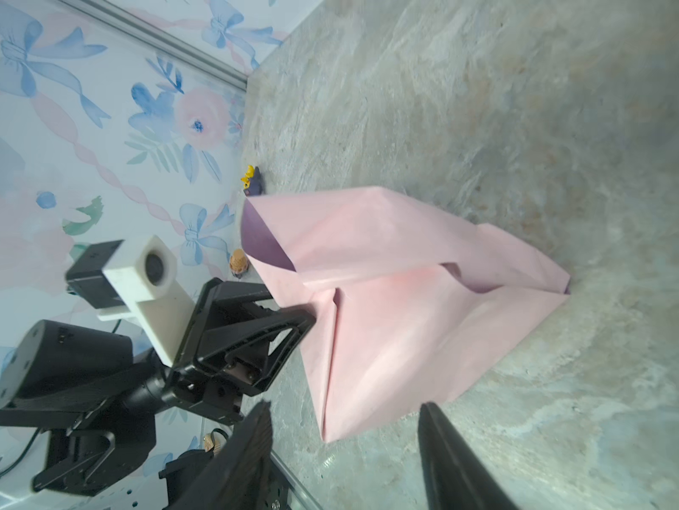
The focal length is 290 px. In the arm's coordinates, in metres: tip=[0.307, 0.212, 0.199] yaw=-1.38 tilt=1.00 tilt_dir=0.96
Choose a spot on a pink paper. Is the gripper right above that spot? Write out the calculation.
Pink paper: pixel (382, 358)
Where the gripper would land: (528, 360)
Error right in the image ≈ -0.035 m
Error up in the image ≈ 0.010 m
Image right, in the arm's axes = (cos(yaw), sin(yaw)) = (cos(-1.38), sin(-1.38)) = (0.190, -0.982)
Image up, in the arm's axes = (-sin(yaw), cos(yaw)) = (0.982, 0.190)
Move = error right × image right + error up × image up = -0.035 × (0.190, -0.982) + 0.010 × (0.982, 0.190) = (0.003, 0.036) m
Goal = tip + move = (0.307, 0.212) + (0.003, 0.036) = (0.310, 0.248) m
Length of the move = √(0.003² + 0.036²) = 0.036 m
Lined up (within 0.02 m)? 0.036 ≥ 0.02, so no
